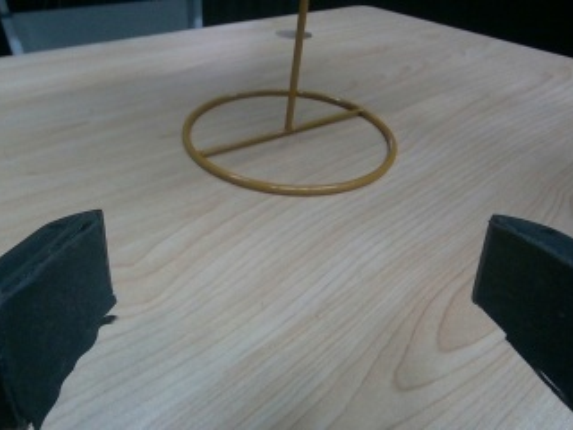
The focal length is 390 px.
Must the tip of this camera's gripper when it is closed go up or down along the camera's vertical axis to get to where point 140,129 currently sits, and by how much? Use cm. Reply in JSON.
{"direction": "up", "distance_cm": 7.3}

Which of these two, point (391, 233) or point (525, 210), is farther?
point (525, 210)

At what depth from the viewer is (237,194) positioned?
0.235 m

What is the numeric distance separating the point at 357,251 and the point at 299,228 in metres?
0.033

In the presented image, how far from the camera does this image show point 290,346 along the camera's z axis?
0.517 feet

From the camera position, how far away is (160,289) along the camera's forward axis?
0.174m

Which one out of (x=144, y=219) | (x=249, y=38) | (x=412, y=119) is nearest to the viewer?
(x=144, y=219)

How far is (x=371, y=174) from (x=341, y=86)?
16.3 centimetres

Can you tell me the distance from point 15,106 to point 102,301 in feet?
1.007

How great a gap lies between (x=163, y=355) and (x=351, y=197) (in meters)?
0.145

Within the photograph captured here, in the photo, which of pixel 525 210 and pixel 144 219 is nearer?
pixel 144 219

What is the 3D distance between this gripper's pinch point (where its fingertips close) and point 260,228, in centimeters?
10.0

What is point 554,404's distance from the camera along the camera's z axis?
151 mm

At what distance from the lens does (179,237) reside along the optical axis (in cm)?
20.1

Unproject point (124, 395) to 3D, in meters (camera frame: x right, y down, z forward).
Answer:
(-0.058, 0.065, 0.135)

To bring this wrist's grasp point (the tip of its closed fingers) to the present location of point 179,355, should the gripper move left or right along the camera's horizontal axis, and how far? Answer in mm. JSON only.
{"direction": "left", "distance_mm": 42}

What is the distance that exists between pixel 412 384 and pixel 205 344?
81 mm

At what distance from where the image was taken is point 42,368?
62 millimetres

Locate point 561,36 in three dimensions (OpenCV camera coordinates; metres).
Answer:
(0.821, -0.535, 1.228)

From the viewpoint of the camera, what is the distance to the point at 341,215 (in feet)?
0.745

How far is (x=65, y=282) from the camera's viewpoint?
0.224 feet

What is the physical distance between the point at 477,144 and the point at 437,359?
0.684ft

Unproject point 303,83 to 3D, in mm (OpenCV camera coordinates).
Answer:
(16, -131, 389)

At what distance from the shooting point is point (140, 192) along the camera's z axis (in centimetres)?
22.8

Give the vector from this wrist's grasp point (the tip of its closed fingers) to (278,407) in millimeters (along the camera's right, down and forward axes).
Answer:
(-4, 61, 24)

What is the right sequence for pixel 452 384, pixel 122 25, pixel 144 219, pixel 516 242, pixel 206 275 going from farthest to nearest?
1. pixel 122 25
2. pixel 144 219
3. pixel 206 275
4. pixel 452 384
5. pixel 516 242

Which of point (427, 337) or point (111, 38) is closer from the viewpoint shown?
point (427, 337)
